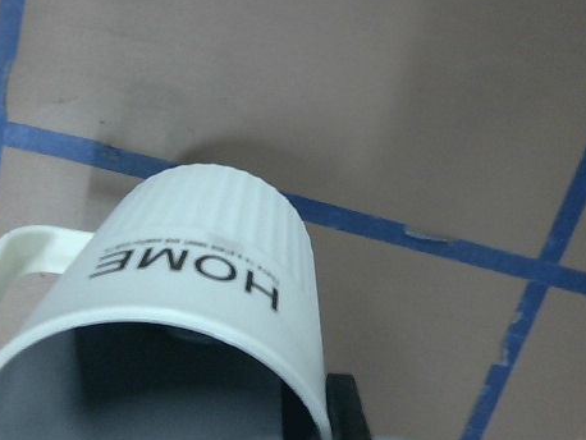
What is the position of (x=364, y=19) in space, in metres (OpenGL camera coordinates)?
(0.029, 0.081, -0.236)

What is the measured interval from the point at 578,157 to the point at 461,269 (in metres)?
0.068

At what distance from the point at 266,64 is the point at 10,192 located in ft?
0.404

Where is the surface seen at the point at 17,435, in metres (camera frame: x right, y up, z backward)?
(-0.064, -0.050, -0.137)

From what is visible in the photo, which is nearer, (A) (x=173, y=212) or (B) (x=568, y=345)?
(A) (x=173, y=212)

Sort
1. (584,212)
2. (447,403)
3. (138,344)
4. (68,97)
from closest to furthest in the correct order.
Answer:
(138,344) < (68,97) < (584,212) < (447,403)

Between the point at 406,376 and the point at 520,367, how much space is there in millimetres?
53

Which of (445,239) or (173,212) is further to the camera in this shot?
(445,239)

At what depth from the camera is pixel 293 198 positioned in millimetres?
257

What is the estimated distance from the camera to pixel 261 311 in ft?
0.413

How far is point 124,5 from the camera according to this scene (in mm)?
232

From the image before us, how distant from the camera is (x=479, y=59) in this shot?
9.53 inches

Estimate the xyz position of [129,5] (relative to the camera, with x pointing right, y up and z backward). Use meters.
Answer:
(-0.065, 0.086, -0.232)

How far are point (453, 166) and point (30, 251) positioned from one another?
170 millimetres

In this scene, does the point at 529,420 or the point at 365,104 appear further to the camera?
the point at 529,420

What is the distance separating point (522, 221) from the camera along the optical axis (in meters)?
0.262

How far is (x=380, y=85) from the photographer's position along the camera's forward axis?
0.799 ft

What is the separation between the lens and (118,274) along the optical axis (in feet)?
0.407

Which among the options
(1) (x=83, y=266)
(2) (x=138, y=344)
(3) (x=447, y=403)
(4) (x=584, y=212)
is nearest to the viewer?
(1) (x=83, y=266)

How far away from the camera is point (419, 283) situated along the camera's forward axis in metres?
0.268

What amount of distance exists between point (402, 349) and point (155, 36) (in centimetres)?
17.6

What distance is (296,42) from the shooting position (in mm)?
238

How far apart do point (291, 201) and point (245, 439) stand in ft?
0.354
